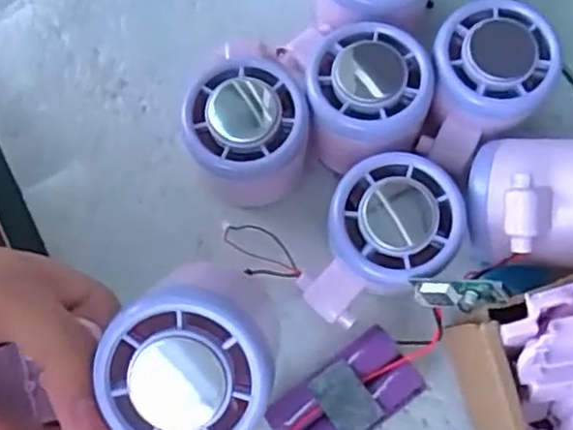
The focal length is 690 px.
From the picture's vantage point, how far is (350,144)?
11.92 inches

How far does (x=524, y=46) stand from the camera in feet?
1.01

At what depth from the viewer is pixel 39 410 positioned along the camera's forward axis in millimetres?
248

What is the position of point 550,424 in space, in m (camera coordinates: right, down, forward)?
(0.104, 0.083, 0.272)

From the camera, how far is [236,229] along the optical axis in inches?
13.17

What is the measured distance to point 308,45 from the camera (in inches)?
13.04

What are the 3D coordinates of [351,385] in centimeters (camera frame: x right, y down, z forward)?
(2.8, 7.4, 29.9)

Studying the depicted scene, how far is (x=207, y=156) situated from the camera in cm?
29.5

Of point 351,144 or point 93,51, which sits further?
point 93,51

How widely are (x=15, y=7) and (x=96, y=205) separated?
4.99 inches

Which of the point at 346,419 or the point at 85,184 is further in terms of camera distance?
the point at 85,184

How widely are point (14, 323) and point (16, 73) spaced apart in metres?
0.19

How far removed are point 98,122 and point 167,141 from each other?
39 mm

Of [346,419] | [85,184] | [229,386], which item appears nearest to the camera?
[229,386]

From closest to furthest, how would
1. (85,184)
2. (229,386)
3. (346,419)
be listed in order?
(229,386)
(346,419)
(85,184)

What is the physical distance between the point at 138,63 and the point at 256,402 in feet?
0.71

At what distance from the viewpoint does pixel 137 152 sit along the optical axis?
35.1cm

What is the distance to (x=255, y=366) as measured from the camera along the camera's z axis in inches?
8.37

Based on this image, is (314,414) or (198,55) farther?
(198,55)

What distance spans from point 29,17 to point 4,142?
7.2cm

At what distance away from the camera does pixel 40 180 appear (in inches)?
13.80

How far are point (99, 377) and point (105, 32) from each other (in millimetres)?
218

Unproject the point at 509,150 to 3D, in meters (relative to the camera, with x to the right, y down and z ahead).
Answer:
(0.098, -0.028, 0.303)
